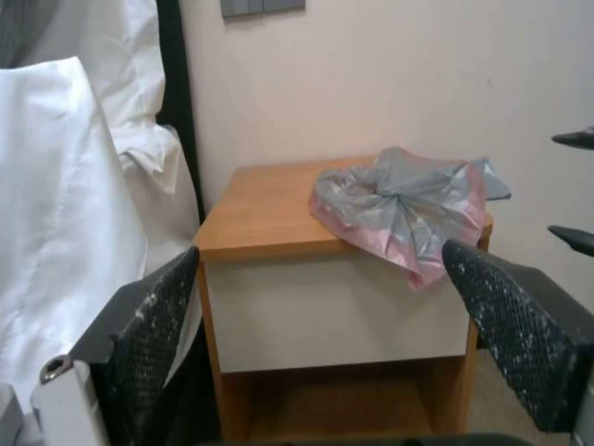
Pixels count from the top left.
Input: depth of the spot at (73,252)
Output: 5.5 in
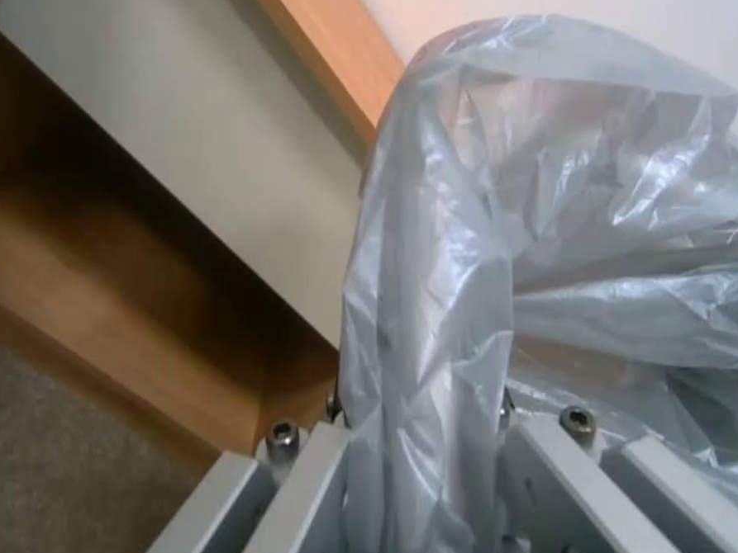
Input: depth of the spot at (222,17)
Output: 11.5 in
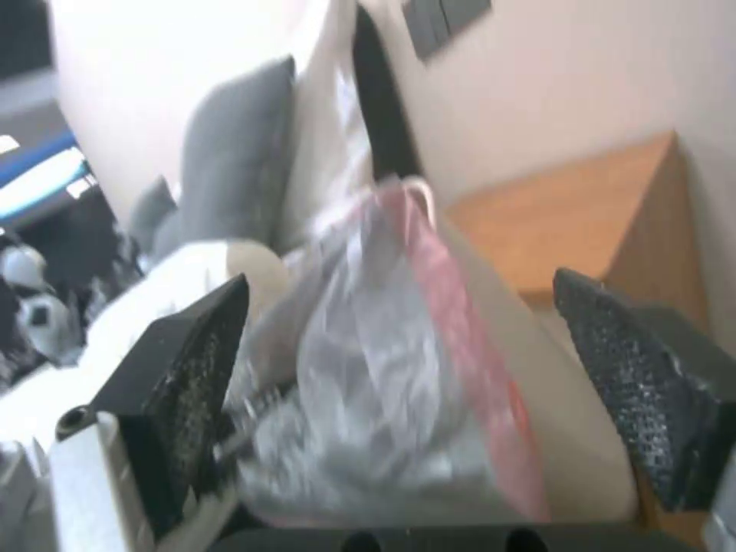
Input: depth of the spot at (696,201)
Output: 22.0 in
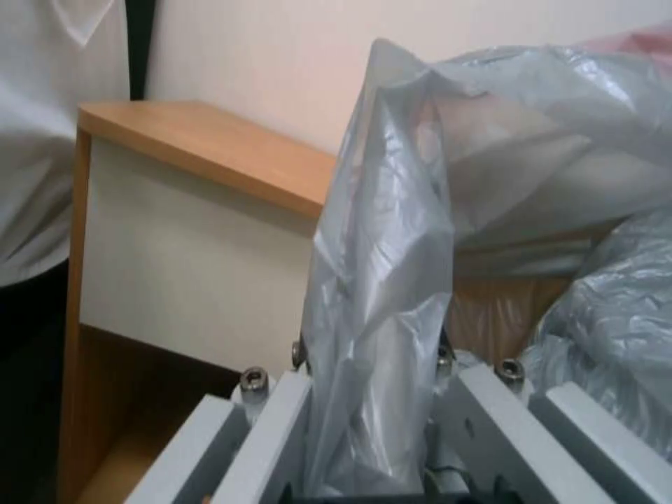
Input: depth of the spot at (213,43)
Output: 22.9 in
